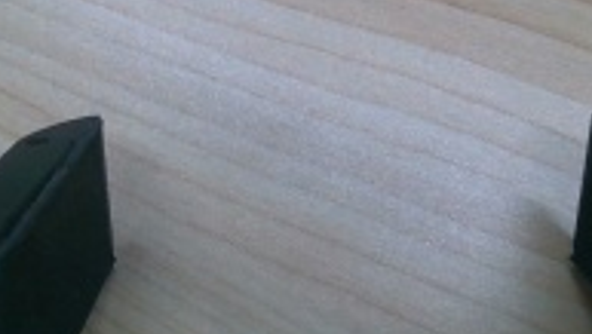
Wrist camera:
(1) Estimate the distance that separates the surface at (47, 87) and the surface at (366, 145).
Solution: 5.8cm.
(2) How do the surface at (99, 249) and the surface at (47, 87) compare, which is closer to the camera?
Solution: The surface at (99, 249).
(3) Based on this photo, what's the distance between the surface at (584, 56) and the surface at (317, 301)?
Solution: 6.8cm.
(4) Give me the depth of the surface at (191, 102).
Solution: 11.8cm.
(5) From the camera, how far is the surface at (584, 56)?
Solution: 12.3cm.
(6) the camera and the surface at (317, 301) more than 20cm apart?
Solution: No.
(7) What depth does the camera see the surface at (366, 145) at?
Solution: 11.5cm.
